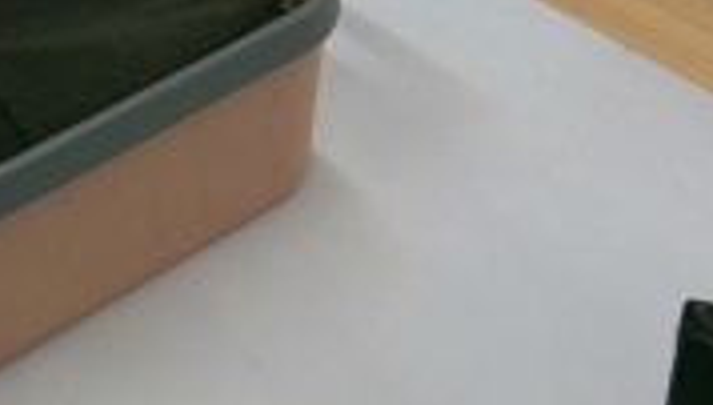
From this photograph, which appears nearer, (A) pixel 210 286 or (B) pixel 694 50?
(A) pixel 210 286

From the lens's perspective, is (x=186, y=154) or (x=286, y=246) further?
(x=286, y=246)

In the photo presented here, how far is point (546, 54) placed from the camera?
1.354 ft

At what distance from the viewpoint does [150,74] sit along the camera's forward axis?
10.14 inches

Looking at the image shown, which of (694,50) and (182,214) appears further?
(694,50)

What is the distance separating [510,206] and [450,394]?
0.090m

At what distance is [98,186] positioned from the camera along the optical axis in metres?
0.257

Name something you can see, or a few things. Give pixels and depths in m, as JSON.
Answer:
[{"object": "basket", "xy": [138, 198], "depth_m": 0.275}]

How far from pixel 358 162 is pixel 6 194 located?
16.5cm

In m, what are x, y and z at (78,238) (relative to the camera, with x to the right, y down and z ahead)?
(-0.088, 0.011, 0.266)

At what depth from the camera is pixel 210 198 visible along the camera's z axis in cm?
30.4

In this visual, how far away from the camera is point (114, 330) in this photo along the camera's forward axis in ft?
0.969

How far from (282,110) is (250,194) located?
1.41 inches

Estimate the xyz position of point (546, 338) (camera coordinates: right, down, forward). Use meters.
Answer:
(0.063, 0.046, 0.303)

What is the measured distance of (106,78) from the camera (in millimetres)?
249

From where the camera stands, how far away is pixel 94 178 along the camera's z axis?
0.253 metres

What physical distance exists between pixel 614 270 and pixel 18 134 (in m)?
0.211

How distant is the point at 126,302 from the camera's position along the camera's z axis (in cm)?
30.4
